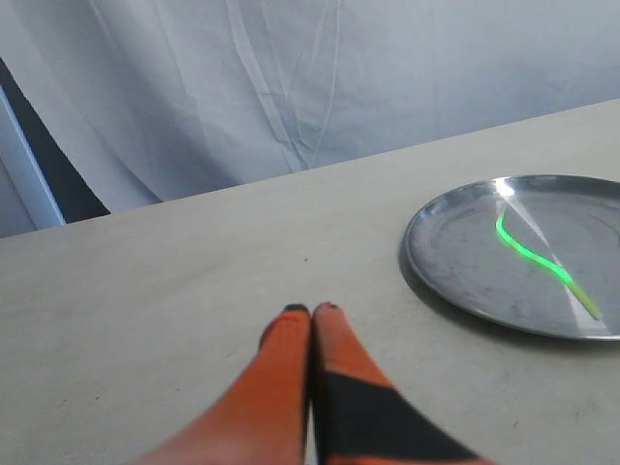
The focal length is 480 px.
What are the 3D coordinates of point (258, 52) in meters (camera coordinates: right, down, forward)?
(-0.084, -0.264, 0.796)

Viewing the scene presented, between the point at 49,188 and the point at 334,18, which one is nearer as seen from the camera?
the point at 334,18

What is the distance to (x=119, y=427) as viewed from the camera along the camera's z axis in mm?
347

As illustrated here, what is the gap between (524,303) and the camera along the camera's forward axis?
0.388 metres

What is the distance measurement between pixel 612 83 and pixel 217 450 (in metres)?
1.028

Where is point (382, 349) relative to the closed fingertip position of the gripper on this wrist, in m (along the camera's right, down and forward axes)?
(0.055, 0.075, 0.251)

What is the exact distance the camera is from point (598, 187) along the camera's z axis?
50.8 centimetres

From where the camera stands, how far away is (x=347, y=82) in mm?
816

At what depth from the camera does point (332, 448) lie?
0.213ft

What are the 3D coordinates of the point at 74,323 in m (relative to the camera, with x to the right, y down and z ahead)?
(-0.229, 0.109, 0.469)

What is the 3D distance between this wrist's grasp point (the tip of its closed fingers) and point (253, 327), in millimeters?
309

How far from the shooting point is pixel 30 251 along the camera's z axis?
0.624 meters

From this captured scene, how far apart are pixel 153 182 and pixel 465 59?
59.4 cm

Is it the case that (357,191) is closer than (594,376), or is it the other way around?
(594,376)

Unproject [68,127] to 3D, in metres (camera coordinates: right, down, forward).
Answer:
(-0.413, -0.144, 0.828)

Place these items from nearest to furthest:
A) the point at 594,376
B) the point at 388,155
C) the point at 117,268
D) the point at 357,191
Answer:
the point at 594,376 → the point at 117,268 → the point at 357,191 → the point at 388,155

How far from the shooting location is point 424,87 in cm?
82.7

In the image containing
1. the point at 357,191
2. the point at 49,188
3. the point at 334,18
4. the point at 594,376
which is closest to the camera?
the point at 594,376

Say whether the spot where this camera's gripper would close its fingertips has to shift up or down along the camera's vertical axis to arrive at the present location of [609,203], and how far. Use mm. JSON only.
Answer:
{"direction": "up", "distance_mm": 39}

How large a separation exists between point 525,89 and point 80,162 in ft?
2.598

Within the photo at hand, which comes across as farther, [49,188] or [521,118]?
[49,188]

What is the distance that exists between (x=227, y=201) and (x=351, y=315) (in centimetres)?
30.6

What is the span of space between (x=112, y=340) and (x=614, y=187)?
0.517m

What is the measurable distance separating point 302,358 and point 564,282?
38.2cm

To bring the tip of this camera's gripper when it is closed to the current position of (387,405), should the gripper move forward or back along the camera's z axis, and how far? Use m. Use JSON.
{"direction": "back", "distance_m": 0.045}

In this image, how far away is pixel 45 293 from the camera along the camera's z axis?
0.528 metres

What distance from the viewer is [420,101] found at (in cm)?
83.5
